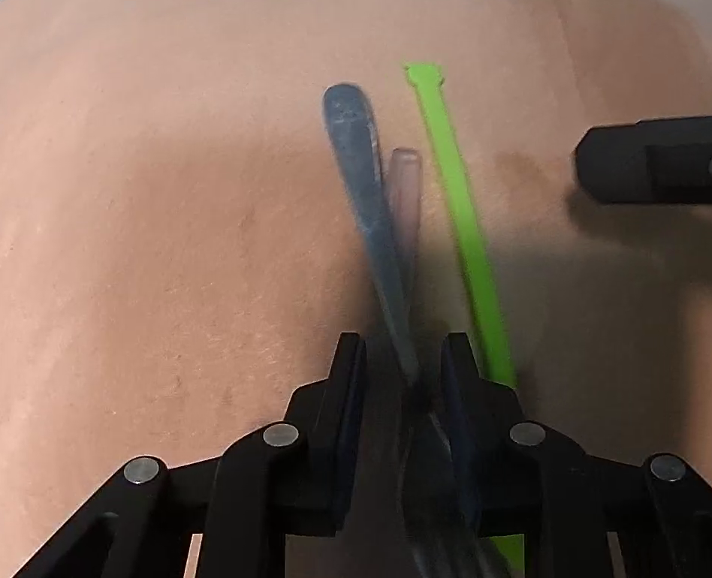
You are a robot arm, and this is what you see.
1. Tell me the distance between the camera and the short tube at (407, 195). Measure in cm.
14.5 cm.
2. The short tube at (407, 195) and the mat at (128, 210): distance? Measure in cm.
9.5 cm.
3. What is the depth value of the fork at (372, 210)? Measure in cm.
14.3 cm.
4. i need the depth for the long spoon at (458, 210)
Measure in cm.
14.2 cm.
5. Say the depth of the spot at pixel (391, 305). Measure in cm.
13.6 cm.
